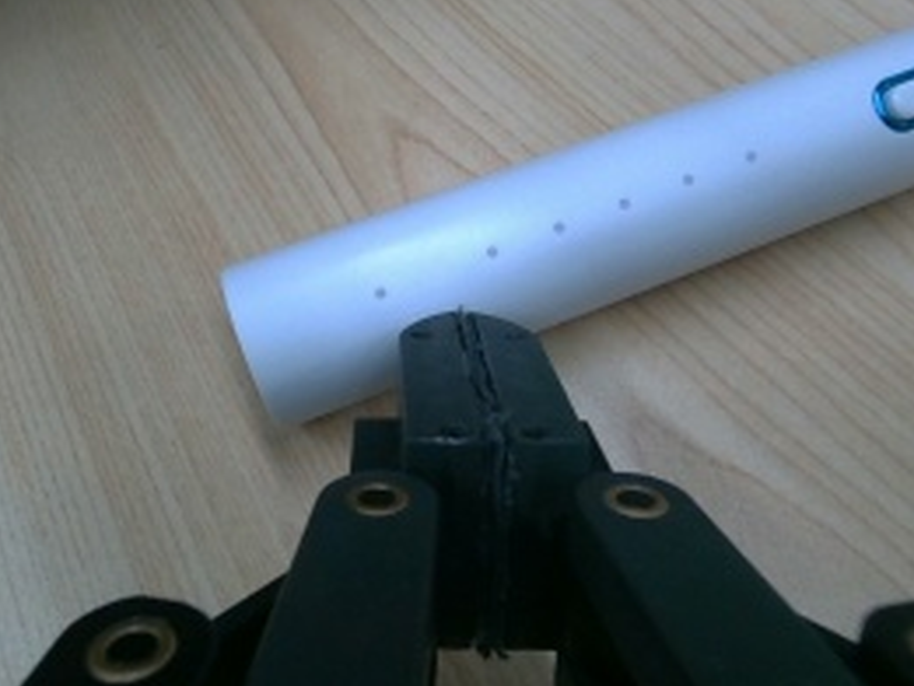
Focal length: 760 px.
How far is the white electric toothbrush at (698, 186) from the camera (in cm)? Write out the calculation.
Actual span ≈ 2.3 cm
Endpoints: (672, 114), (724, 255)
Span in the image = √((724 − 672)² + (255 − 114)²) = 150 px
Depth = focal length × actual span / span in the image = 760 × 2.3 / 150 = 11.7 cm
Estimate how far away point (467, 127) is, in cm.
14.6
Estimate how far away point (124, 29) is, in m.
0.172
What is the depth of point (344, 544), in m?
0.063
